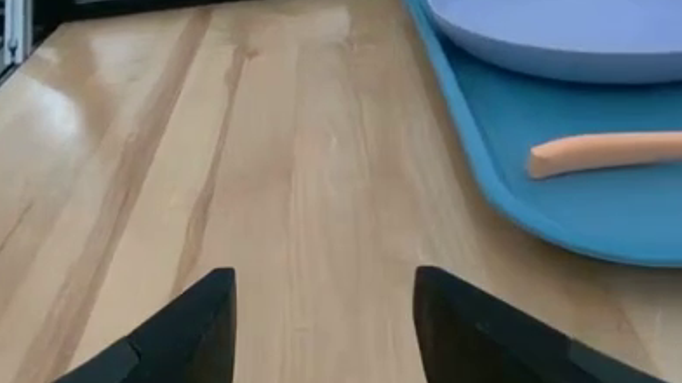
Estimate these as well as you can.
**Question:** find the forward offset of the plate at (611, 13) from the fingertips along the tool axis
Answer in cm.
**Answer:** 36.4

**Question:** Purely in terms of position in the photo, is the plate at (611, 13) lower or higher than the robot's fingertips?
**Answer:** higher

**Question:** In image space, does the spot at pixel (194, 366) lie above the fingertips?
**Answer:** no

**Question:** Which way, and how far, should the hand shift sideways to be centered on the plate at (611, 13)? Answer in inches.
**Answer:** right: 10.1

